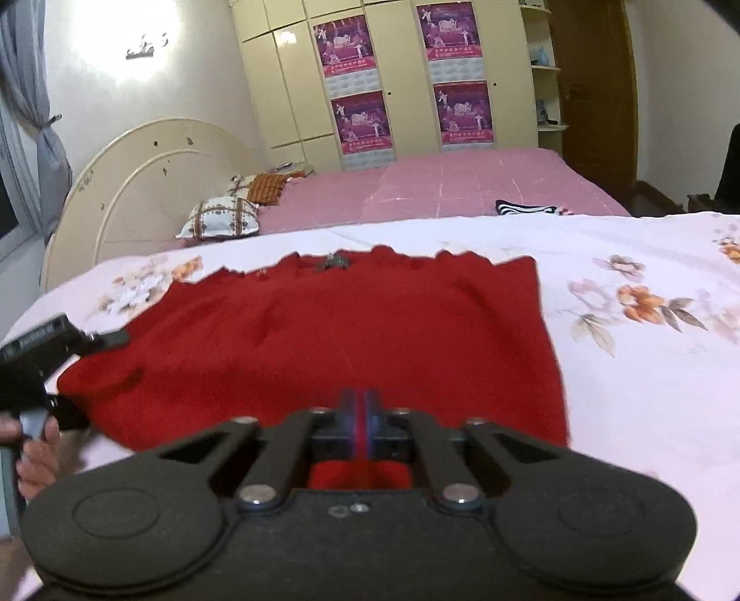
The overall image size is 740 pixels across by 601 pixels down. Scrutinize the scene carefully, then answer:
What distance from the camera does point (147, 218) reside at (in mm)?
1349

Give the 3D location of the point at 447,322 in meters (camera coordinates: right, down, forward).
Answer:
(0.066, 0.003, 0.267)

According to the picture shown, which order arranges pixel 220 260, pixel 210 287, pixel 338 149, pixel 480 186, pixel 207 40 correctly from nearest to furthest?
1. pixel 210 287
2. pixel 220 260
3. pixel 480 186
4. pixel 207 40
5. pixel 338 149

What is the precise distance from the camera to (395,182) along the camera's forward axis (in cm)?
144.0

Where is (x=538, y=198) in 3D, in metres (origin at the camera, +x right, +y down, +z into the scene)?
(0.601, -0.414, 1.035)

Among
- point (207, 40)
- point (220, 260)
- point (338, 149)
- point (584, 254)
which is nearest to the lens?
point (584, 254)

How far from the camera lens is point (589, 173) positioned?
2381 millimetres

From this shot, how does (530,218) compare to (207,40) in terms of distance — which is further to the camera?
(207,40)

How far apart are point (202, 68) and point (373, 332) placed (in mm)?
2317

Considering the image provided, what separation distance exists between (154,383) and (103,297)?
1.269 ft

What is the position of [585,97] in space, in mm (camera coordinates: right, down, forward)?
(1861, -1855, 2007)

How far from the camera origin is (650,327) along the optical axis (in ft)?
0.705

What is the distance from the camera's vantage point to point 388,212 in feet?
3.805

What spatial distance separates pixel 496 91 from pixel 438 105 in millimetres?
436

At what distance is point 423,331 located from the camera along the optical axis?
264mm

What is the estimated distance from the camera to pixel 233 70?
1.894 metres

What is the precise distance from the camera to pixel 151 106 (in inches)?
51.38

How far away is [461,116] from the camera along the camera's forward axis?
2.061 meters

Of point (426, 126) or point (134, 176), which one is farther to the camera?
point (426, 126)

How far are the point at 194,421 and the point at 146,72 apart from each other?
196.7 cm

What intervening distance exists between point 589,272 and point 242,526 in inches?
13.93

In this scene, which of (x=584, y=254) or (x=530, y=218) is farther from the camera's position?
(x=530, y=218)

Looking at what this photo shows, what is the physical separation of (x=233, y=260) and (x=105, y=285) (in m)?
0.324
